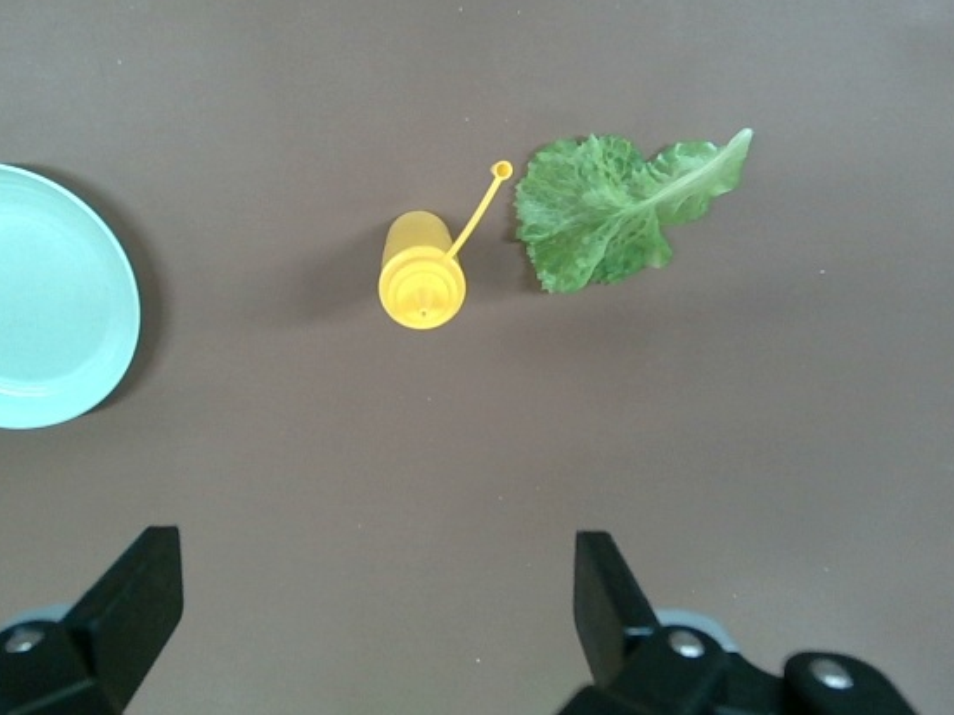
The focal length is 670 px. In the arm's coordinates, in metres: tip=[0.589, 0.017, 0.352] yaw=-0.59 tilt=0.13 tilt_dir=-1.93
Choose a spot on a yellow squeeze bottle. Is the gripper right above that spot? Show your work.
Yellow squeeze bottle: pixel (421, 283)
Going straight down, the gripper lands at: (393, 320)
Gap right in the picture ≈ 0.016 m
Gap up in the picture ≈ 0.021 m
Picture right, in the arm's axes = (cos(yaw), sin(yaw)) = (cos(-0.59), sin(-0.59)) = (0.831, -0.556)
Picture up, in the arm's axes = (-sin(yaw), cos(yaw)) = (0.556, 0.831)
Move = gap right × picture right + gap up × picture up = 0.016 × (0.831, -0.556) + 0.021 × (0.556, 0.831) = (0.025, 0.009) m
Target = tip + move = (0.589, 0.017) + (0.025, 0.009) = (0.614, 0.026) m
Distance to move = √(0.025² + 0.009²) = 0.027 m
Lined up (within 0.02 m)? 0.027 ≥ 0.02, so no
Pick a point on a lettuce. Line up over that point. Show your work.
Lettuce: pixel (594, 205)
Going straight down, the gripper lands at: (393, 320)
Gap right in the picture ≈ 0.144 m
Gap up in the picture ≈ 0.048 m
Picture right, in the arm's axes = (cos(yaw), sin(yaw)) = (cos(-0.59), sin(-0.59)) = (0.831, -0.556)
Picture up, in the arm's axes = (-sin(yaw), cos(yaw)) = (0.556, 0.831)
Move = gap right × picture right + gap up × picture up = 0.144 × (0.831, -0.556) + 0.048 × (0.556, 0.831) = (0.146, -0.040) m
Target = tip + move = (0.589, 0.017) + (0.146, -0.040) = (0.735, -0.023) m
Distance to move = √(0.146² + (-0.040)²) = 0.151 m
Lined up already (within 0.02 m)? 0.151 ≥ 0.02, so no
